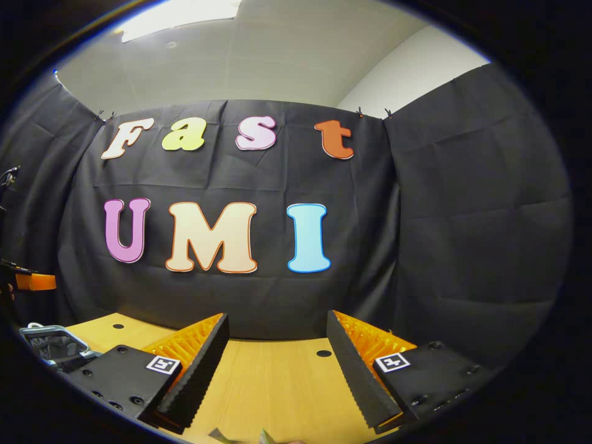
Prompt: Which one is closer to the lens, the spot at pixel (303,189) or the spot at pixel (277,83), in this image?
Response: Of the spot at pixel (277,83) and the spot at pixel (303,189), the one nearer the lens is the spot at pixel (303,189).

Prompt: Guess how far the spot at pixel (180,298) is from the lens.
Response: The depth of the spot at pixel (180,298) is 0.629 m.

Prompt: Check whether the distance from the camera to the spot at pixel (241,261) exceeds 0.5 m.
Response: Yes.

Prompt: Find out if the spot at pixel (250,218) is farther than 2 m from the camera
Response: No.

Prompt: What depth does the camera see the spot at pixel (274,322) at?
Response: The distance between the lens and the spot at pixel (274,322) is 0.699 m.

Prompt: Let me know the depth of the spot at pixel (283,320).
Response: Looking through the camera, the spot at pixel (283,320) is about 0.709 m away.

